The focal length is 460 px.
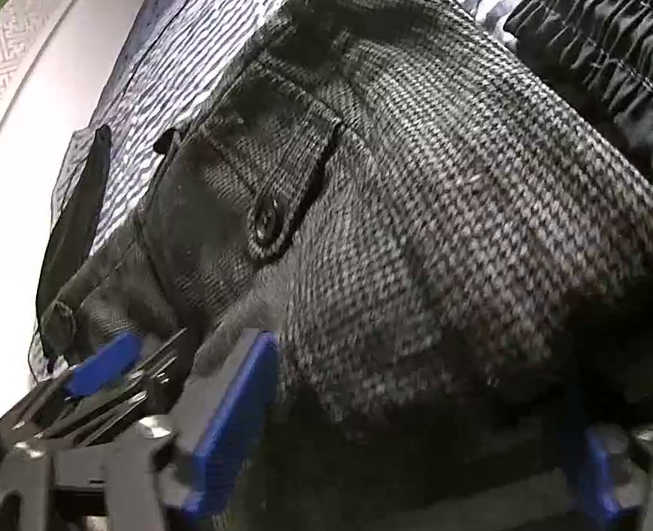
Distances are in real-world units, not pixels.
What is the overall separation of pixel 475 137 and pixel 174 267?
0.193m

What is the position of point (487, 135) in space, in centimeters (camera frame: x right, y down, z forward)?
(3.7, -3.0, 10.0)

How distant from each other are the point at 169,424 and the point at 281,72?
159 mm

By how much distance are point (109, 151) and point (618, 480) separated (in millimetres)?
634

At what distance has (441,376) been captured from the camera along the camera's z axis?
97mm

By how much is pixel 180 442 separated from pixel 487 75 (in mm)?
110

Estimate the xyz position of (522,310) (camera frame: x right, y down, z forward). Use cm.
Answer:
(3.7, 0.9, 8.4)

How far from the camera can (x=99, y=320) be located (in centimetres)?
31.0

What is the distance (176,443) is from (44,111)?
100.9 centimetres

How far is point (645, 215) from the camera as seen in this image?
0.224 ft

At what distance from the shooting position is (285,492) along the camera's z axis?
0.526 ft

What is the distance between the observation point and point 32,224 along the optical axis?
0.778 metres

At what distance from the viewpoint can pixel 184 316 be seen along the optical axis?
0.247m

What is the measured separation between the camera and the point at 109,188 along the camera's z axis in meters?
0.530

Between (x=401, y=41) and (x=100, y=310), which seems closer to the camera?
(x=401, y=41)

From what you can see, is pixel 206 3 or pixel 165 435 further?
pixel 206 3

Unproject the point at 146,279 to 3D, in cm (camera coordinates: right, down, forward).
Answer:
(-11.2, 1.1, 27.3)

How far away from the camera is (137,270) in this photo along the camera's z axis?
28.0cm

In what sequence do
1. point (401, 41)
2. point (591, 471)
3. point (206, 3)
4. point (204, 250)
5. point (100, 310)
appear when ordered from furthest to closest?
1. point (206, 3)
2. point (100, 310)
3. point (204, 250)
4. point (401, 41)
5. point (591, 471)

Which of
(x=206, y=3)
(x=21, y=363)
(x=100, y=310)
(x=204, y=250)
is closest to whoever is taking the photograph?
(x=204, y=250)

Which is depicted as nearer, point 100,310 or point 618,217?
point 618,217

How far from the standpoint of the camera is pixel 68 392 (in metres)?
0.229

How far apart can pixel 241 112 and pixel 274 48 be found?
0.034 meters
